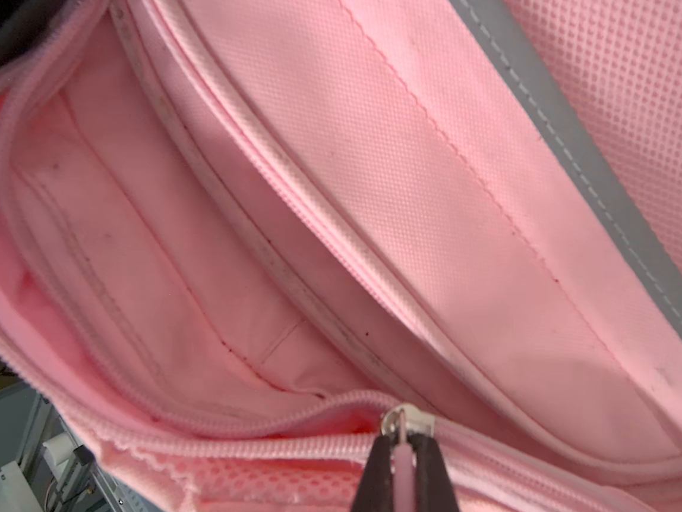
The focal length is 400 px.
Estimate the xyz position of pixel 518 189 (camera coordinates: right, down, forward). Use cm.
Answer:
(4.3, -1.5, 9.2)

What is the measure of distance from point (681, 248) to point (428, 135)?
68mm

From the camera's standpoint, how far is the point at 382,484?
0.082m

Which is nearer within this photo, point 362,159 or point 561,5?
point 561,5

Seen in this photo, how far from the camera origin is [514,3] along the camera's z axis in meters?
0.076

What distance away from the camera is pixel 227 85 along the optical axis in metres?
0.101

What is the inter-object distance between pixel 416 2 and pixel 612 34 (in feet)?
0.137

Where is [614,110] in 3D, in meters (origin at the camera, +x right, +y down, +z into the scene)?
(0.061, -0.030, 0.080)

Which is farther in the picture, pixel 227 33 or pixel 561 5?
pixel 227 33

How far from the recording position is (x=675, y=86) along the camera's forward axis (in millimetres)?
76

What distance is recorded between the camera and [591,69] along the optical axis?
0.078 meters

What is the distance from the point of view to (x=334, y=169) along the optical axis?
0.334 feet

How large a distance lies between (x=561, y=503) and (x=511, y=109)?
0.322 feet

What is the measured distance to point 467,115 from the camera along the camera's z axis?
8.8 cm

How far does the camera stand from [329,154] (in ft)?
0.330

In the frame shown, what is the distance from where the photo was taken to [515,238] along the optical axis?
101 millimetres

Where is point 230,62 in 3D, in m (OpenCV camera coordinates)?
(-0.026, -0.044, 0.101)

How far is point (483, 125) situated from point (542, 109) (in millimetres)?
13

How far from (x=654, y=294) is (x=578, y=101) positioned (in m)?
0.050

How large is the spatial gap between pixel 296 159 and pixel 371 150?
0.020m
